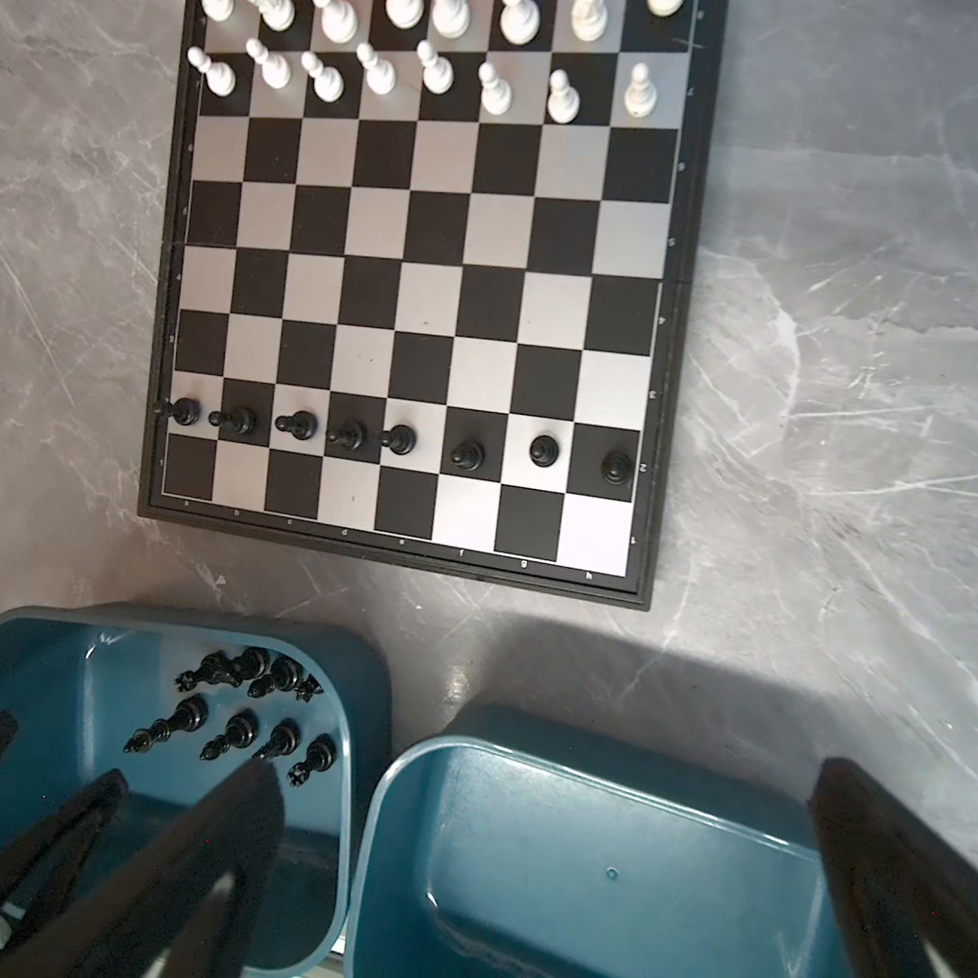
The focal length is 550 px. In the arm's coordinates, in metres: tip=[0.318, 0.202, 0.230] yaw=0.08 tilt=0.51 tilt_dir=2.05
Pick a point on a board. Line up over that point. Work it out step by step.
Board: pixel (425, 279)
Spot straight below the gripper: (619, 576)
Error right in the image: about -0.106 m
Error up in the image: about 0.151 m
Image right, in the arm's axes = (cos(yaw), sin(yaw)) = (cos(0.08), sin(0.08)) = (0.997, 0.080)
Image up, in the arm's axes = (-sin(yaw), cos(yaw)) = (-0.080, 0.997)
Move = error right * image right + error up * image up = -0.106 * (0.997, 0.080) + 0.151 * (-0.080, 0.997) = (-0.118, 0.142) m
New position = tip + move = (0.318, 0.202) + (-0.118, 0.142) = (0.200, 0.344) m
Length of the move = sqrt((-0.118)^2 + 0.142^2) = 0.185 m
Lined up already (within 0.02 m)? 0.185 >= 0.02, so no
